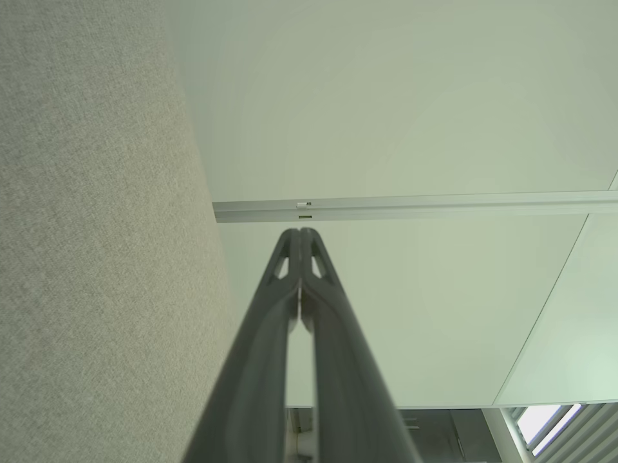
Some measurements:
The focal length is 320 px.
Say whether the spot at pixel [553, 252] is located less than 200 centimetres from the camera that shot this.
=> Yes.
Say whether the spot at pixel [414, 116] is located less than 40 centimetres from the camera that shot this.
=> No.
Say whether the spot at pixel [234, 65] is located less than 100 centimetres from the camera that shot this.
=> Yes.
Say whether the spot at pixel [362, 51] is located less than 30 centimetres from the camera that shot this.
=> No.
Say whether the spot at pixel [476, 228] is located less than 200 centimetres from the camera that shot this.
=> Yes.
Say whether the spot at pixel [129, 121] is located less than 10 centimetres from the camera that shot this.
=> No.
